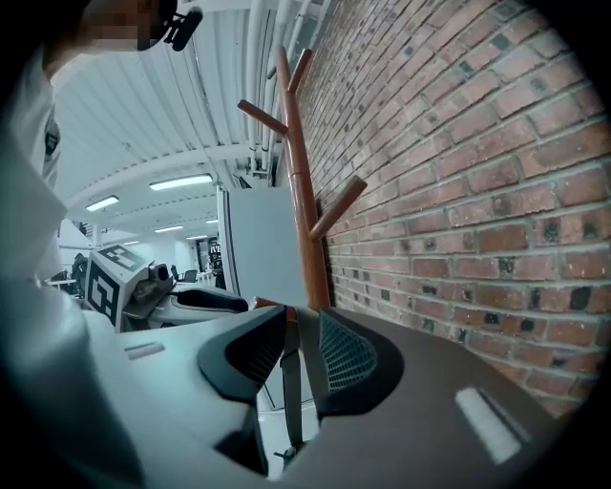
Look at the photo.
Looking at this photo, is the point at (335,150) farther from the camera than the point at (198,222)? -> No
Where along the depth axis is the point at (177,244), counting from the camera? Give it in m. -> 4.80
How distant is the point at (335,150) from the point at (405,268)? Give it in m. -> 0.62
